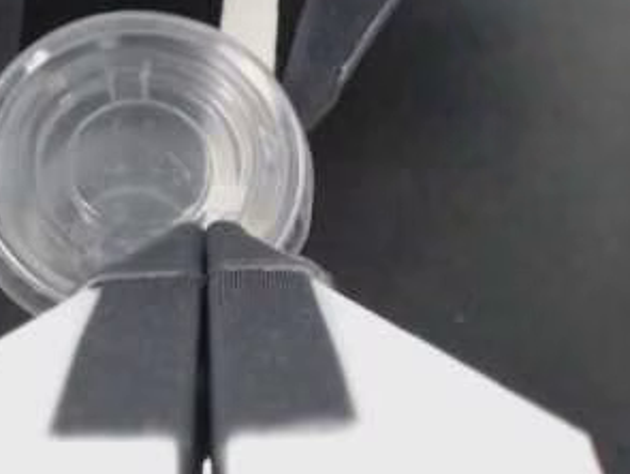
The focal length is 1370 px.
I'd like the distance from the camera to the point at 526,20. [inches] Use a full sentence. From the viewpoint of this photo, the point at 526,20 is 8.7 in away.
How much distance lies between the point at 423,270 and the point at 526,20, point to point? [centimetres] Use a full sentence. The Euclidean distance from the point at 423,270 to the point at 526,20 measures 4.6 cm.
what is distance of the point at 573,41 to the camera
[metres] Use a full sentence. Looking through the camera, the point at 573,41 is about 0.221 m away.
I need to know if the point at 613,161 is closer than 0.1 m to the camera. No
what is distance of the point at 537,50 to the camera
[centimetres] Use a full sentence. From the viewpoint of this photo, the point at 537,50 is 21.9 cm away.
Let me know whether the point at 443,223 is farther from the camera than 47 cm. No
